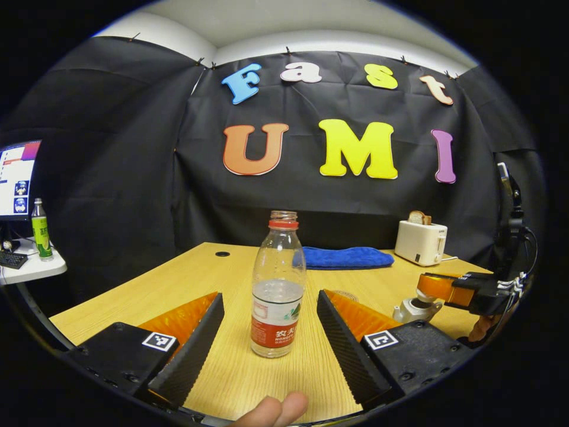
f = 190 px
what depth is the spot at pixel (206, 150) at
Answer in a sentence. -> The spot at pixel (206, 150) lies at roughly 76.5 cm from the camera.
Please report the distance between the lens and the spot at pixel (276, 177). Answer in a sentence. -> From where the picture was taken, the spot at pixel (276, 177) is about 73.5 cm away.
Give me the range from the camera to the spot at pixel (290, 207). Answer in a sentence. -> The distance between the lens and the spot at pixel (290, 207) is 71.8 cm.
The spot at pixel (374, 124) and the spot at pixel (246, 120): which of them is farther from the lens? Answer in a sentence. -> Between the spot at pixel (374, 124) and the spot at pixel (246, 120), the one lying at greater depth is the spot at pixel (246, 120).
Camera-to-spot at pixel (176, 238) range? Answer in a sentence. -> By my estimate, the spot at pixel (176, 238) is 75.3 cm from the camera.
Estimate how far from the lens the spot at pixel (385, 164) is. Answer in a sentence. -> The estimated depth of the spot at pixel (385, 164) from the camera is 67.2 cm.
